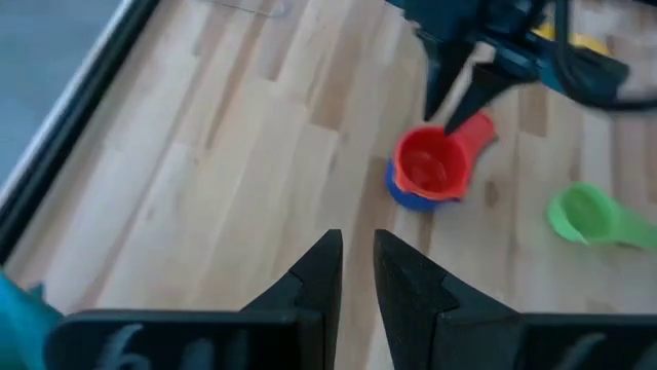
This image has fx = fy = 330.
The spot at (191, 60) sits 42 centimetres from the camera.
The depth of the spot at (355, 199) is 38 centimetres.
The camera sees the spot at (203, 187) at a depth of 37 centimetres.
The depth of the spot at (62, 257) is 33 centimetres.
From the look of it, the spot at (319, 217) is 37 centimetres from the camera.
The distance of the spot at (319, 217) from the spot at (203, 187) is about 13 centimetres.
The distance from the camera to the spot at (298, 145) is 40 centimetres.
